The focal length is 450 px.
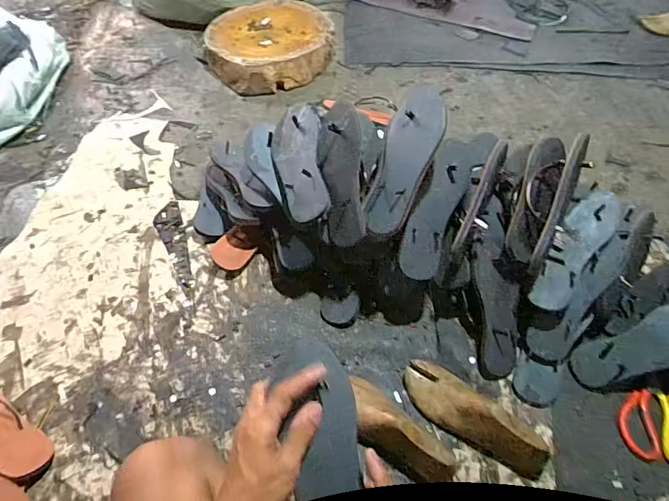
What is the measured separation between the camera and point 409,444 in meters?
0.65

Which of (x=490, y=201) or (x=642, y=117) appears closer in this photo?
(x=490, y=201)

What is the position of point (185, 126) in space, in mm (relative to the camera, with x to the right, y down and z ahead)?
(-394, -328, 1177)

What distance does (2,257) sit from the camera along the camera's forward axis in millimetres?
912

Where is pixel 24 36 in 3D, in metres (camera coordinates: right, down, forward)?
(-0.846, -0.586, 1.218)

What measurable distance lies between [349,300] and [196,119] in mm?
707

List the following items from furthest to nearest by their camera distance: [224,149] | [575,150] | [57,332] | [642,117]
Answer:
[642,117] > [224,149] > [57,332] > [575,150]

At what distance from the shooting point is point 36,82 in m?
1.20

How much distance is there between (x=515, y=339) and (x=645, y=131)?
0.76 m

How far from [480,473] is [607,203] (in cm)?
49.7

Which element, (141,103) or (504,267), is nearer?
(504,267)

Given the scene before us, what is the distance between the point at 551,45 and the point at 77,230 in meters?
1.51

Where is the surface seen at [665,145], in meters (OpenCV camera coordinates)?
(0.839, -0.267, 1.130)

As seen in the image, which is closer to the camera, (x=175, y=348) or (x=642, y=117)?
(x=175, y=348)

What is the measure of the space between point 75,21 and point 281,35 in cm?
81.7

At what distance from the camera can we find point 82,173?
41.50 inches

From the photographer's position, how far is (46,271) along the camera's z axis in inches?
35.28

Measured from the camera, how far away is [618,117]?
1.21m

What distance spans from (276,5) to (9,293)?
1.09 m

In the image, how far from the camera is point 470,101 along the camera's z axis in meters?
1.24

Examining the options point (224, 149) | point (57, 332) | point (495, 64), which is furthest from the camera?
point (495, 64)

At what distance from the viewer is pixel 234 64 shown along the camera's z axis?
3.945ft

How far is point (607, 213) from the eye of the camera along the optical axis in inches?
29.92
